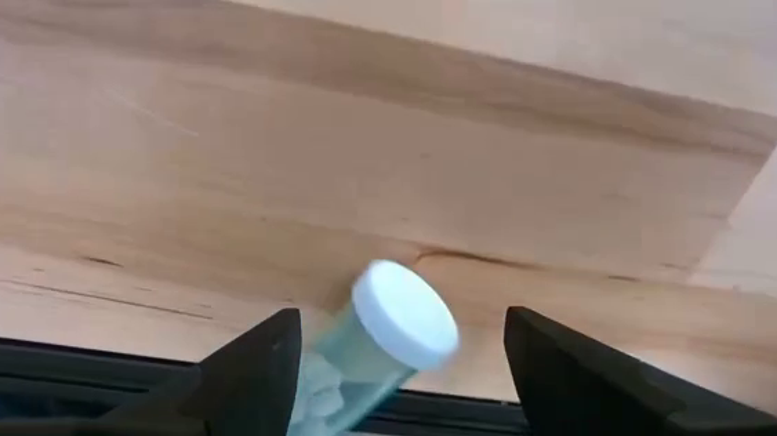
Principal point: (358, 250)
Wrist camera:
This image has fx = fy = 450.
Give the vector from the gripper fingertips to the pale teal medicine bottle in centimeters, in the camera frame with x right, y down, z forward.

(-0.5, 0.3, -0.5)

